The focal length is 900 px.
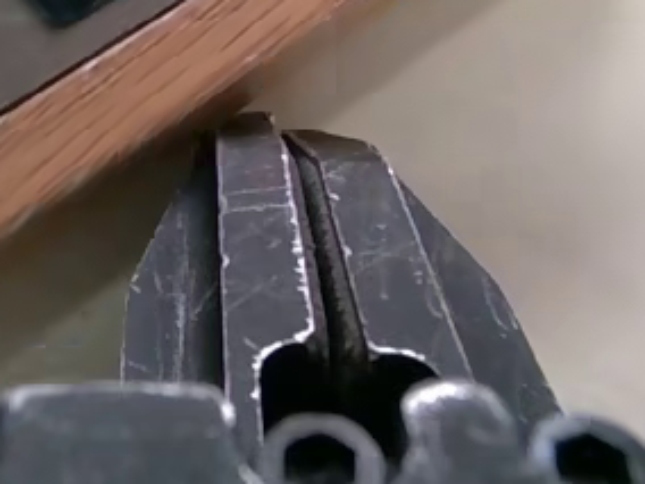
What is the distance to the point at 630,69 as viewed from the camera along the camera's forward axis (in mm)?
126

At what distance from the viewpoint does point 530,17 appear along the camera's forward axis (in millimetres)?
125

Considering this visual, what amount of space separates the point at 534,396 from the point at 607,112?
0.229 ft

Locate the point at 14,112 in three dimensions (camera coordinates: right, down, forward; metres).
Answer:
(-0.030, -0.013, 0.084)

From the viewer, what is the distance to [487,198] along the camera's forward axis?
117 millimetres

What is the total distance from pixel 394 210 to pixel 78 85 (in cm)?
3.3

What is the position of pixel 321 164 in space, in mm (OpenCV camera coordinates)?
(0, -7, 83)

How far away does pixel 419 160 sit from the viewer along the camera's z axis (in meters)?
0.116

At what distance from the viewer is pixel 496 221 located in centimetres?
11.6

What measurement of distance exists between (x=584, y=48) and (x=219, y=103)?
2.27 inches

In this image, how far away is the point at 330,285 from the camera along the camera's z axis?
0.072m

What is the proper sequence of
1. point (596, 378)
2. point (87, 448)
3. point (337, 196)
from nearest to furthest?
point (87, 448) → point (337, 196) → point (596, 378)

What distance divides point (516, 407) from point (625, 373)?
0.188 feet

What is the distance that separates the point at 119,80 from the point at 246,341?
3.4 centimetres

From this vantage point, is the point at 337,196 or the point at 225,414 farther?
the point at 337,196

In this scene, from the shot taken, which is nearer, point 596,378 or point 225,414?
point 225,414

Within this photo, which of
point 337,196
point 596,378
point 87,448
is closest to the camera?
point 87,448

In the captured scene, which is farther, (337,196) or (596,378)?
(596,378)

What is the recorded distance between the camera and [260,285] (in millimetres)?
68

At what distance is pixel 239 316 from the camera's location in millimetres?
66

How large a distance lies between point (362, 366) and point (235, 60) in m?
0.038

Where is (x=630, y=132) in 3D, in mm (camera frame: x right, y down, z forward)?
(41, -15, 123)

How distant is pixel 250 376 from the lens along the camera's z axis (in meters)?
0.062
